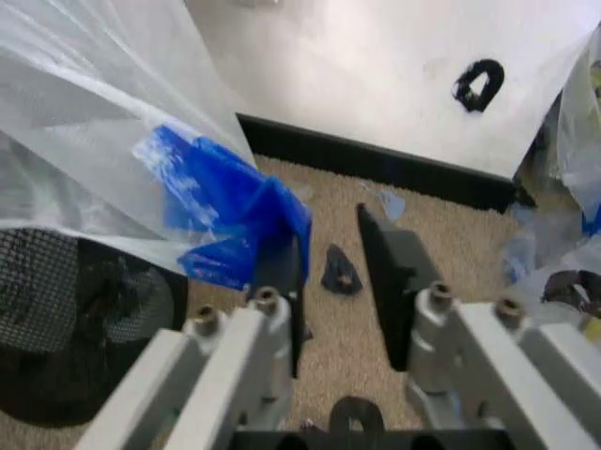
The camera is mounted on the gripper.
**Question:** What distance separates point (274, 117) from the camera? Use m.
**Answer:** 0.492 meters

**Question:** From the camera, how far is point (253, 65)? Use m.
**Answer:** 0.452 meters

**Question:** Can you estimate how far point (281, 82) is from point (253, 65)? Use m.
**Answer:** 0.045 meters

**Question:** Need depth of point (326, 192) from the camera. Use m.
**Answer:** 0.492 meters

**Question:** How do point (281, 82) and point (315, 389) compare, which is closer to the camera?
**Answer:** point (315, 389)

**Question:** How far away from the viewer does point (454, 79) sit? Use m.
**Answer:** 0.427 meters

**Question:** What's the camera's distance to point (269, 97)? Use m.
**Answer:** 0.475 meters

